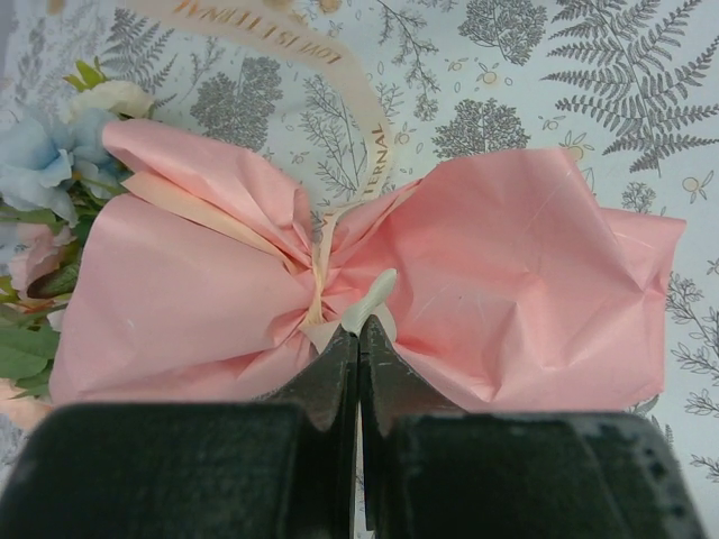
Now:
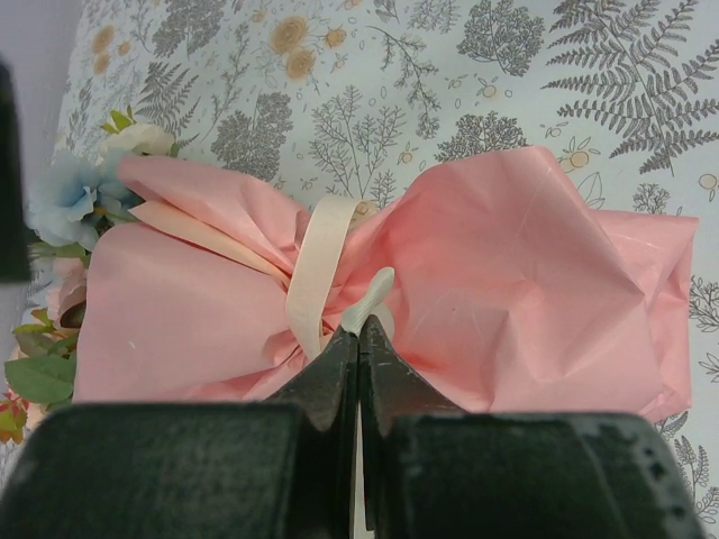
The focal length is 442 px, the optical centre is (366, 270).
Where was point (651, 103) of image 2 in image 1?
[644, 105]
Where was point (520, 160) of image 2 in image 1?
[542, 160]
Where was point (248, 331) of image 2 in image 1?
[252, 313]
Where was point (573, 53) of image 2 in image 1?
[574, 47]
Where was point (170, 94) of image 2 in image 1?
[141, 47]
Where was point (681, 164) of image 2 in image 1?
[667, 166]
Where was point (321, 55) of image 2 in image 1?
[314, 21]
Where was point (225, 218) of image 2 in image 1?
[223, 193]
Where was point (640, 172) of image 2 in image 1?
[630, 171]
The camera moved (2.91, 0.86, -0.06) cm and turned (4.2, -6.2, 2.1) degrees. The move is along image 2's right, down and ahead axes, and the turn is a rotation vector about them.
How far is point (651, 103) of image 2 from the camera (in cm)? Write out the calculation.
Match in image 1: (644, 105)
Lens distortion: small
Without the rotation = (644, 105) rotated by (-4.2, 6.2, -2.1) degrees = (701, 119)
Parallax in x = 701 - 651 = 50 px
Pixels from centre = 701 - 366 = 335 px
Depth = (focal length * move right - pixels from centre * move ahead) / parallax = (442 * 2.91 - 335 * (-0.06)) / 50 = (1286.22 - (-20.1)) / 50 = 1306.32 / 50 = 26.1 cm
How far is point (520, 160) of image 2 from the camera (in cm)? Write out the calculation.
Match in image 1: (542, 160)
Lens distortion: small
Without the rotation = (542, 160) rotated by (-4.2, 6.2, -2.1) degrees = (593, 182)
Parallax in x = 593 - 520 = 73 px
Pixels from centre = 593 - 366 = 227 px
Depth = (focal length * move right - pixels from centre * move ahead) / parallax = (442 * 2.91 - 227 * (-0.06)) / 73 = (1286.22 - (-13.62)) / 73 = 1299.84 / 73 = 17.8 cm
